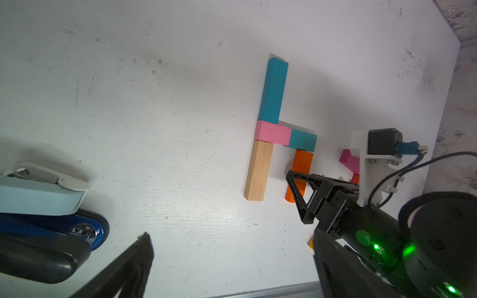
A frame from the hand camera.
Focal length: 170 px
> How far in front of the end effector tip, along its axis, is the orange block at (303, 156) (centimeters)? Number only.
19.6
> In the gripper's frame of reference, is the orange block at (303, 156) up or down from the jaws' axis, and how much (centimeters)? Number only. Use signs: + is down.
6.1
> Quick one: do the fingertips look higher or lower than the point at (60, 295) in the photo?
higher
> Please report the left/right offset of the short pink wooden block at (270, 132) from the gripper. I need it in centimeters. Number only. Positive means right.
5.4
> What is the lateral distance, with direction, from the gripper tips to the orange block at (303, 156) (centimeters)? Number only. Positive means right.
12.1
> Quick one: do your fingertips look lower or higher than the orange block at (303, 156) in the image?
lower
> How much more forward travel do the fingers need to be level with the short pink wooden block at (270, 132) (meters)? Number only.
0.180
